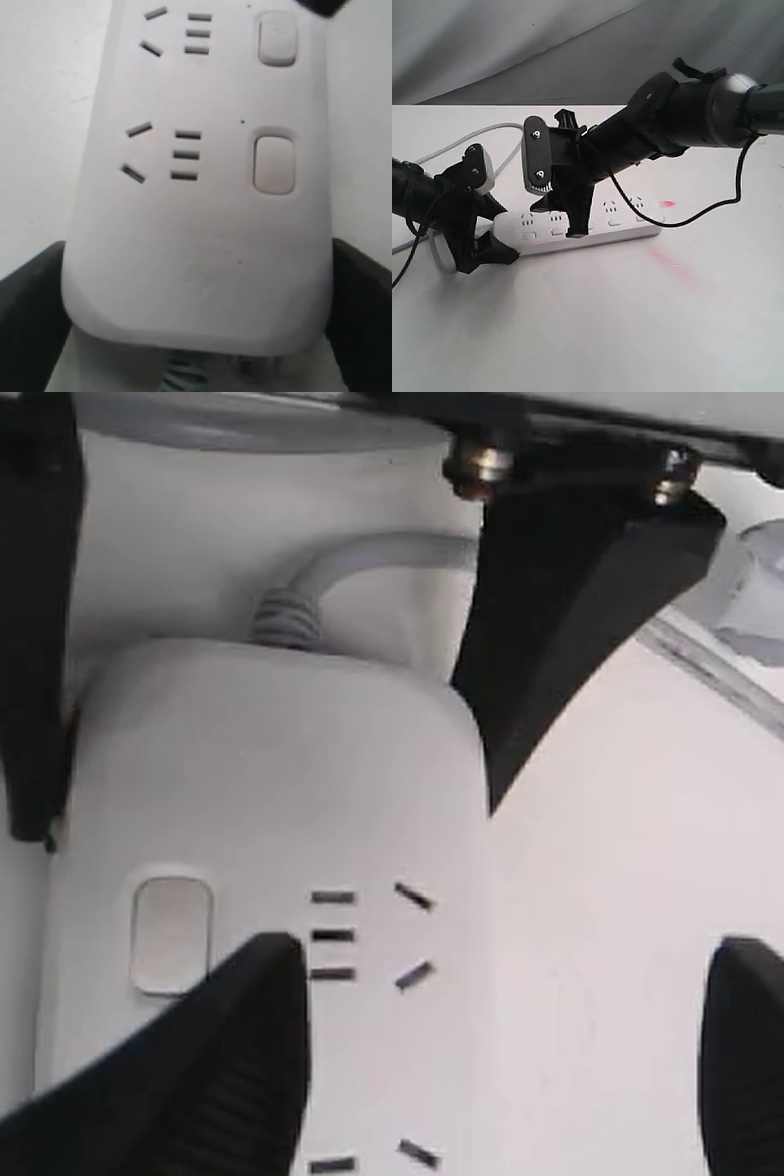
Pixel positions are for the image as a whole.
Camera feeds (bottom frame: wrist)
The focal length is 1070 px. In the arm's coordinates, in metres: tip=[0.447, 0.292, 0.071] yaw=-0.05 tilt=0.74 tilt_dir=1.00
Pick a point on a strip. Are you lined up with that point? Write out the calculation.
Strip: pixel (267, 769)
Spot straight below the gripper: (340, 1065)
Error right in the image ≈ -0.015 m
Error up in the image ≈ 0.047 m
Image right, in the arm's axes = (cos(yaw), sin(yaw)) = (cos(-0.05), sin(-0.05)) = (0.999, -0.050)
Image up, in the arm's axes = (-sin(yaw), cos(yaw)) = (0.050, 0.999)
Move = error right × image right + error up × image up = -0.015 × (0.999, -0.050) + 0.047 × (0.050, 0.999) = (-0.013, 0.048) m
Goal = tip + move = (0.447, 0.292) + (-0.013, 0.048) = (0.434, 0.340) m
Length of the move = √((-0.013)² + 0.048²) = 0.050 m
Lined up (within 0.02 m)? 0.050 ≥ 0.02, so no
